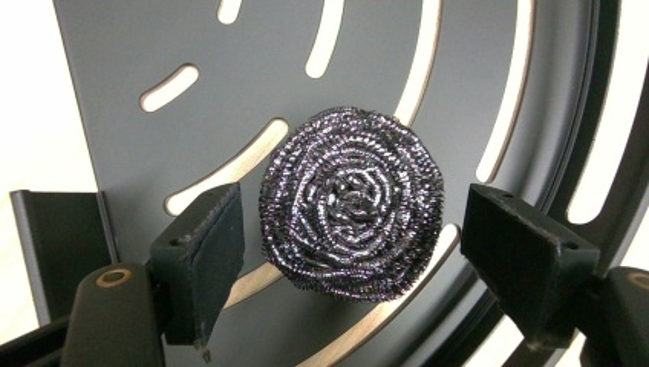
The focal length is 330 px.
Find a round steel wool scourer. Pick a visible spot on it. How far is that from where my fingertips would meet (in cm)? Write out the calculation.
Where the fingertips would meet: at (352, 205), depth ≈ 11.4 cm
Round steel wool scourer: at (352, 194), depth ≈ 9.3 cm
Ahead = object depth − fingertip depth = 9.3 − 11.4 = -2.1 cm
Right of the fingertips ≈ -0.2 cm
Down from the fingertips ≈ -0.4 cm
Straight-line distance = √(ahead² + right² + down²) = √((-2.1)² + (-0.2)² + (-0.4)²) = 2.1 cm
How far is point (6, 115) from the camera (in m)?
0.126
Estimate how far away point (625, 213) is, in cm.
10.4
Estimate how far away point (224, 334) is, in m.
0.128
